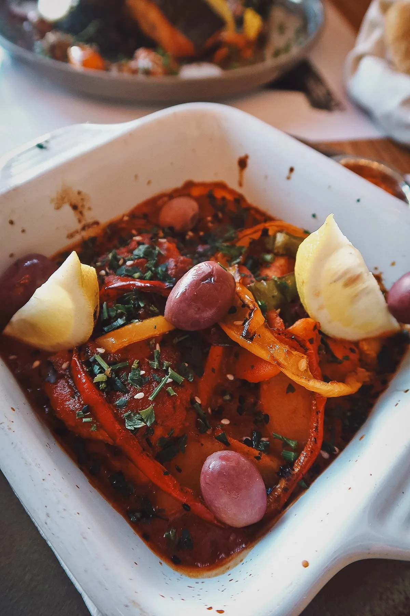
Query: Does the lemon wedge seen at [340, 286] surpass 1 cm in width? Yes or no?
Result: yes
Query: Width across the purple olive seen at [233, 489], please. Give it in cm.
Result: 2.0 cm
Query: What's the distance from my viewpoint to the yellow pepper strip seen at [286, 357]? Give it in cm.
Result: 19.7 cm
